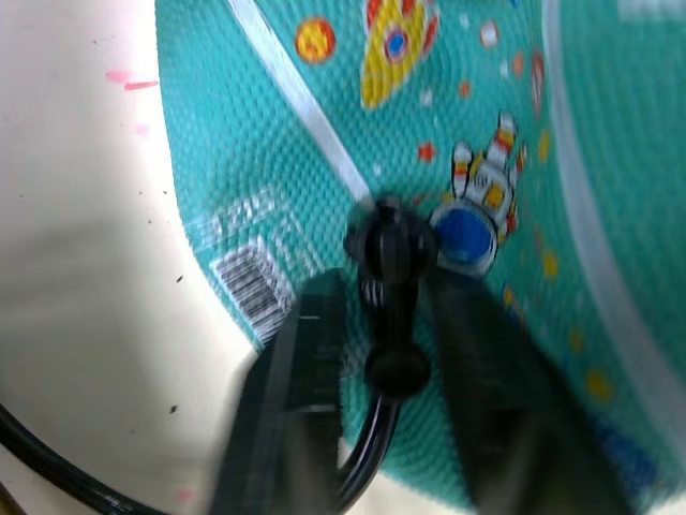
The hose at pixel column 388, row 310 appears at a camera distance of 0.090 metres.
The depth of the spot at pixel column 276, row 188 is 0.101 metres.
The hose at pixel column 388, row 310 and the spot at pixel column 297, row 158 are 0.042 metres apart.
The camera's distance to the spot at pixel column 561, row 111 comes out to 0.074 metres.
